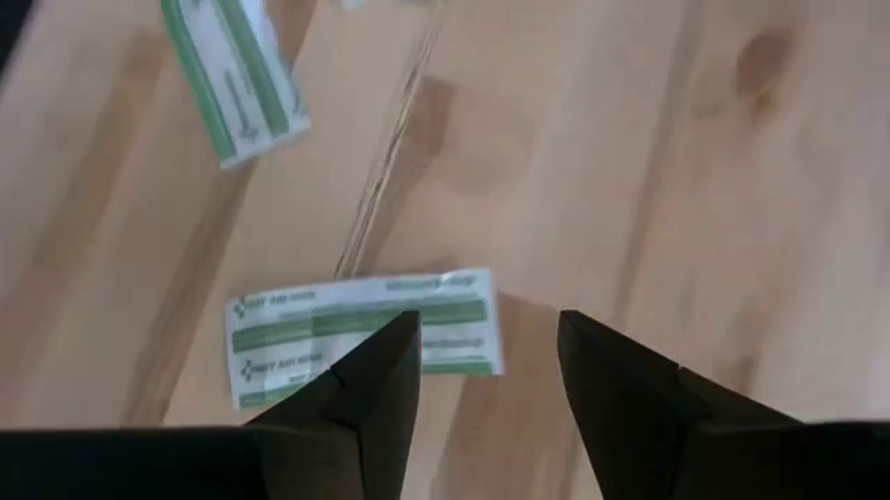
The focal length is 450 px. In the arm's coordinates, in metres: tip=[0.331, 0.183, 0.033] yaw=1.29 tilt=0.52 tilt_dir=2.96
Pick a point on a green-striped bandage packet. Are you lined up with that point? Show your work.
Green-striped bandage packet: pixel (220, 29)
Going straight down, the gripper lands at: (493, 325)
Offset right in the image ≈ -0.092 m
Offset up in the image ≈ 0.098 m
Image right, in the arm's axes = (cos(yaw), sin(yaw)) = (cos(1.29), sin(1.29)) = (0.277, 0.961)
Image up, in the arm's axes = (-sin(yaw), cos(yaw)) = (-0.961, 0.277)
Move = offset right × image right + offset up × image up = -0.092 × (0.277, 0.961) + 0.098 × (-0.961, 0.277) = (-0.120, -0.061) m
Goal = tip + move = (0.331, 0.183) + (-0.120, -0.061) = (0.211, 0.122) m
Distance to move = √((-0.120)² + (-0.061)²) = 0.135 m
Lined up (within 0.02 m)? 0.135 ≥ 0.02, so no
